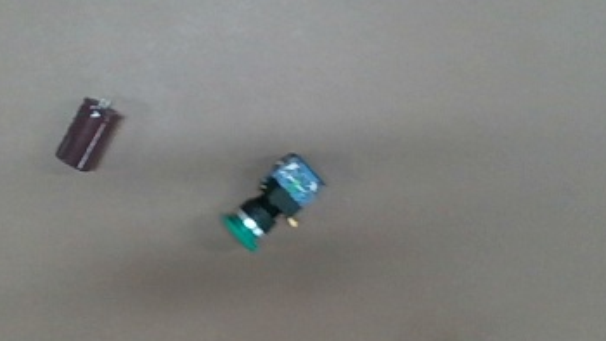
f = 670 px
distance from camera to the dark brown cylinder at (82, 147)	51 cm.
